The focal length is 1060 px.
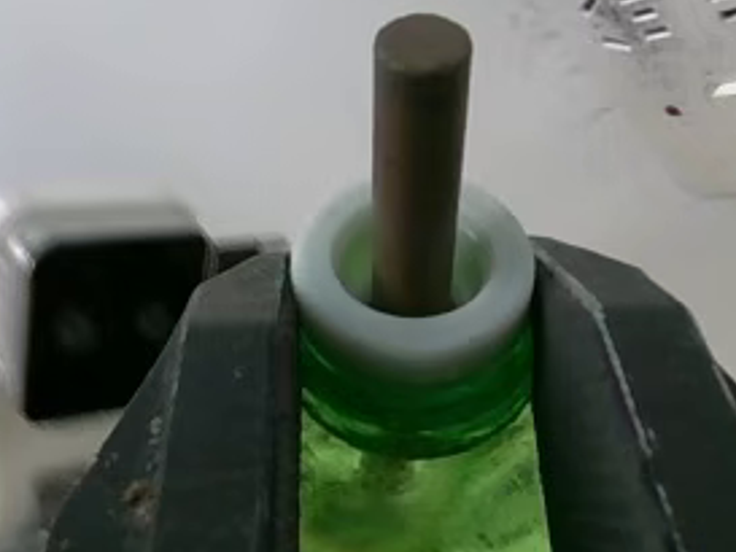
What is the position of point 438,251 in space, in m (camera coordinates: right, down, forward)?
(0.006, -0.002, 0.087)

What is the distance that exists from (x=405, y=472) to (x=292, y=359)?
0.02 metres

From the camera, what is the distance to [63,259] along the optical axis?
0.20 metres

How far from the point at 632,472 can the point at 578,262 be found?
2.5cm

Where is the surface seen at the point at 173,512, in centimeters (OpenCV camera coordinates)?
(-1.2, 1.4, 6.6)

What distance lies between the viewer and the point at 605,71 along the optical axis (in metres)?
0.29

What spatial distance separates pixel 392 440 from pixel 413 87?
0.03m

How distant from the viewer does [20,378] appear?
0.689 ft

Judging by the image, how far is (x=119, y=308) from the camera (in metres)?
0.21

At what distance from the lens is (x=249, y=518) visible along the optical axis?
6.6 cm

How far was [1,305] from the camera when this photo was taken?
0.681 ft

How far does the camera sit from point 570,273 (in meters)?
0.09

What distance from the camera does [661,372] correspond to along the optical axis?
0.246 feet

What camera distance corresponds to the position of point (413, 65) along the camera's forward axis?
0.07 m

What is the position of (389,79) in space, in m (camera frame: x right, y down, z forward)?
(0.002, -0.014, 0.077)
